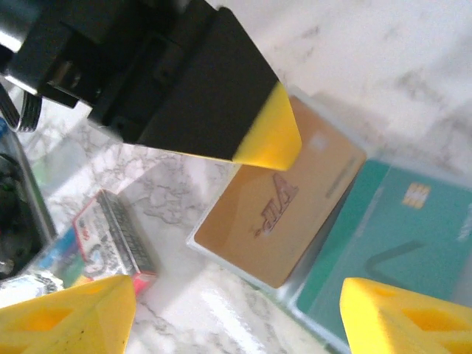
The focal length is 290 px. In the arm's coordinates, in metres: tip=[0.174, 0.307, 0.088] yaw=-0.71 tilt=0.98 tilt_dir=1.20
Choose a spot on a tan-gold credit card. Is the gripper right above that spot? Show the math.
Tan-gold credit card: pixel (284, 200)
Going straight down, the gripper lands at: (296, 304)
Offset right in the picture ~ 0.004 m
Offset up in the picture ~ 0.047 m
Picture right, in the arm's axes = (cos(yaw), sin(yaw)) = (cos(-0.71), sin(-0.71)) = (0.758, -0.652)
Picture up, in the arm's axes = (-sin(yaw), cos(yaw)) = (0.652, 0.758)
Move = offset right * picture right + offset up * picture up = 0.004 * (0.758, -0.652) + 0.047 * (0.652, 0.758) = (0.034, 0.033) m
Goal = tip + move = (0.174, 0.307) + (0.034, 0.033) = (0.208, 0.340) m
Length of the move = sqrt(0.034**2 + 0.033**2) = 0.047 m
Lined up (within 0.02 m)? 0.047 >= 0.02, so no
